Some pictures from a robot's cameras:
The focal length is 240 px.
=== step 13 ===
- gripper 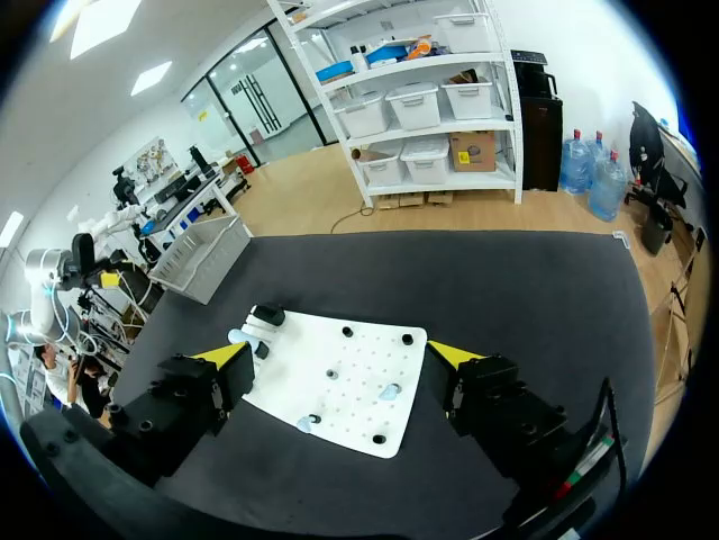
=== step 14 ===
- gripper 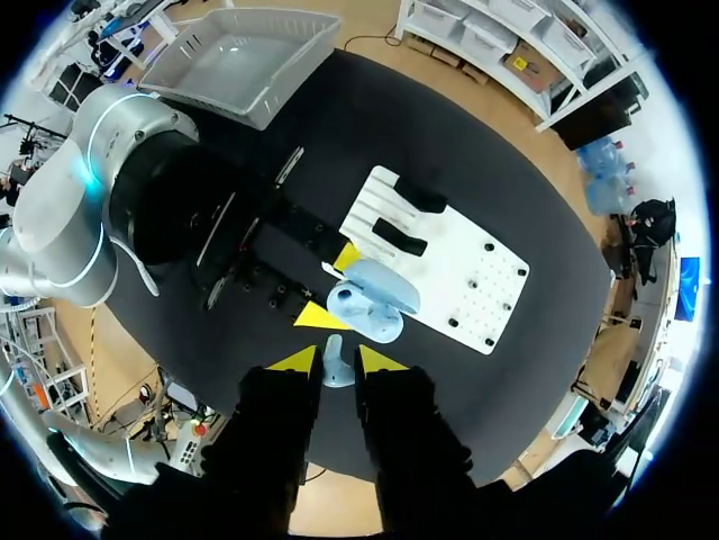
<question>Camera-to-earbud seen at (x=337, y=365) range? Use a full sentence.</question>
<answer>The distance from the camera to the earbud seen at (x=337, y=365) comes out to 0.10 m.</answer>
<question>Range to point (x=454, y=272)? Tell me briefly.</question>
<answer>Point (x=454, y=272) is at a depth of 0.30 m.</answer>
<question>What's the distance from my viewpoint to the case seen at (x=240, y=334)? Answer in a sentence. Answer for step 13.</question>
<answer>Seen from the camera, the case seen at (x=240, y=334) lies at a depth of 0.32 m.</answer>
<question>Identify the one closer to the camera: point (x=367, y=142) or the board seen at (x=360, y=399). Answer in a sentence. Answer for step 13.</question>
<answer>Of point (x=367, y=142) and the board seen at (x=360, y=399), nearest the camera position is the board seen at (x=360, y=399).</answer>
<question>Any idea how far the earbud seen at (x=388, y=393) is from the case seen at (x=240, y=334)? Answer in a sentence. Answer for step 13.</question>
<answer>Taking depth into account, the earbud seen at (x=388, y=393) and the case seen at (x=240, y=334) are 0.23 m apart.</answer>
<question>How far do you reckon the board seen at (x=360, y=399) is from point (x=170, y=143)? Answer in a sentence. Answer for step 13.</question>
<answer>Measured in 3D, the distance from the board seen at (x=360, y=399) to point (x=170, y=143) is 5.17 m.</answer>
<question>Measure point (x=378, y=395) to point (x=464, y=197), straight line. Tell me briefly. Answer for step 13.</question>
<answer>The distance of point (x=378, y=395) from point (x=464, y=197) is about 1.64 m.</answer>
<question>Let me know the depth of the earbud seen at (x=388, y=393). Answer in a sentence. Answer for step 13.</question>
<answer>The estimated depth of the earbud seen at (x=388, y=393) from the camera is 0.23 m.</answer>
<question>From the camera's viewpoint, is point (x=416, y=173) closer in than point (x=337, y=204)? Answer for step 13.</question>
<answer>yes</answer>
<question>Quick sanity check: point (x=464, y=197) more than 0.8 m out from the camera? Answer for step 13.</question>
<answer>yes</answer>
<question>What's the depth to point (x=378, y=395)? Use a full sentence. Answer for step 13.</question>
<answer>The distance from the camera to point (x=378, y=395) comes out to 0.23 m.</answer>
